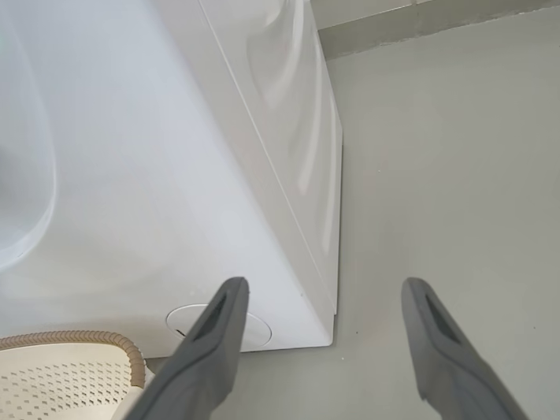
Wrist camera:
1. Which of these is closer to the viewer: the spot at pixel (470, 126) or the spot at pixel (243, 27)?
The spot at pixel (243, 27) is nearer the lens.
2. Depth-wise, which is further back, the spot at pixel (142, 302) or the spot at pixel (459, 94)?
That's the spot at pixel (459, 94).
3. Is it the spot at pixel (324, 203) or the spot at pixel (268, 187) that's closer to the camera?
That's the spot at pixel (268, 187).
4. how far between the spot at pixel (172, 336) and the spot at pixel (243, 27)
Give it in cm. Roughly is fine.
Roughly 31 cm in a straight line.
